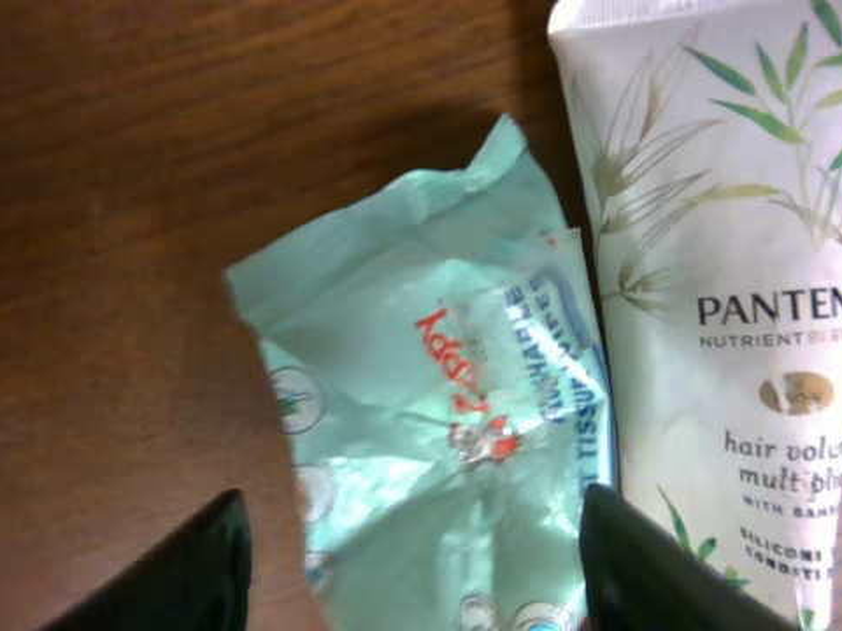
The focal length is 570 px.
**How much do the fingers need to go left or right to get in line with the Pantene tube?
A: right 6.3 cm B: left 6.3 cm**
A

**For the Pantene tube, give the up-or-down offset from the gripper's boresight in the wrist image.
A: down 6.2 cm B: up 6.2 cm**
B

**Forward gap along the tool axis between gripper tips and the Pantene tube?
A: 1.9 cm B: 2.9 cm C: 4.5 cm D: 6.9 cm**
C

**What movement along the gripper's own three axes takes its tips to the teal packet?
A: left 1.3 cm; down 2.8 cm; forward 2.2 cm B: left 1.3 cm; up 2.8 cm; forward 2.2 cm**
B

